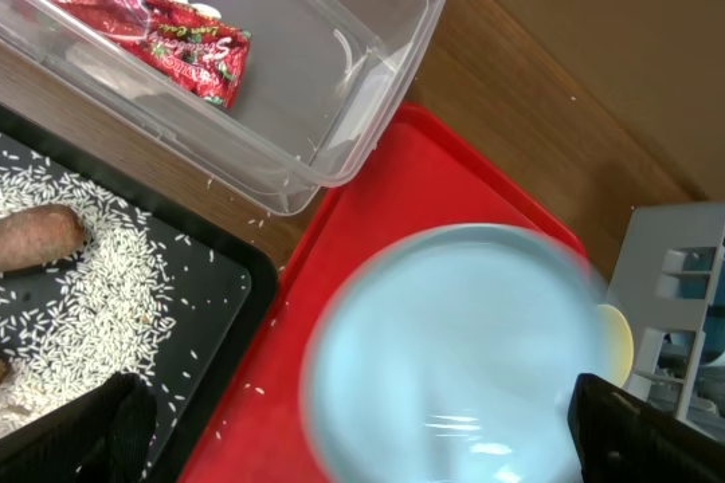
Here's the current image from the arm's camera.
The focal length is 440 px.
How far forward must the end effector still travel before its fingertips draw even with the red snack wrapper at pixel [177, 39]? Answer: Roughly 25.1 centimetres
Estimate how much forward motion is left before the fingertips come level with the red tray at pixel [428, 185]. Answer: Roughly 31.6 centimetres
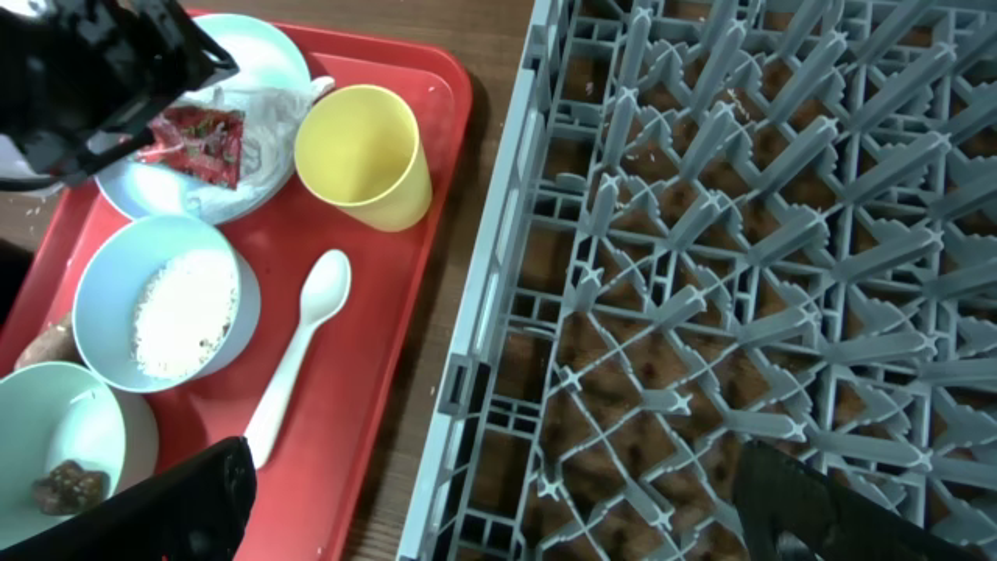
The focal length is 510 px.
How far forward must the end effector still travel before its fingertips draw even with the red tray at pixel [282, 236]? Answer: Roughly 28.2 centimetres
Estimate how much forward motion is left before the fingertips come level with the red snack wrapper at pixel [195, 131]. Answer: Roughly 30.2 centimetres
